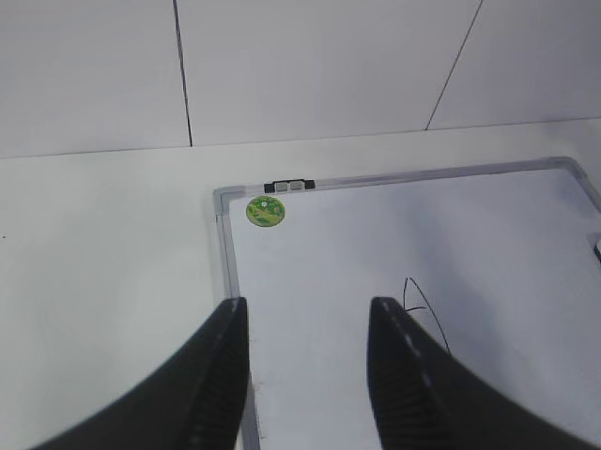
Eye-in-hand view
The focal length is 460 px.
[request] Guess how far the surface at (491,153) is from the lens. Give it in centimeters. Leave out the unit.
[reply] 76.9
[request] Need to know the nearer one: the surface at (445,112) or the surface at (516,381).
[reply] surface at (516,381)
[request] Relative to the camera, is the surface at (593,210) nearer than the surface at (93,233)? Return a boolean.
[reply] False
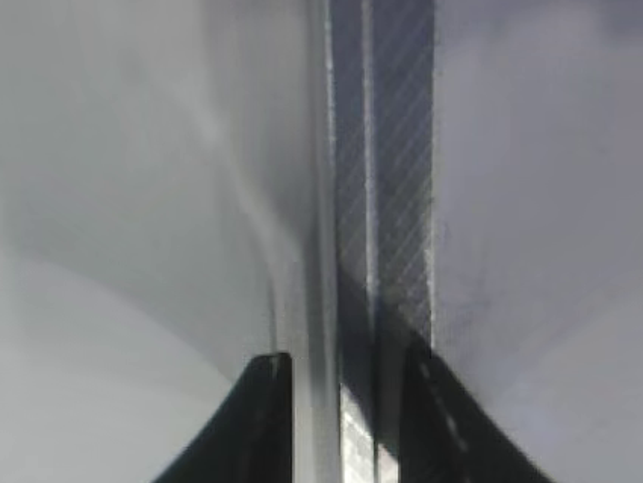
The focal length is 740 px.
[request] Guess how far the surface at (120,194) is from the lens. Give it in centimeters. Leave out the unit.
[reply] 12.0
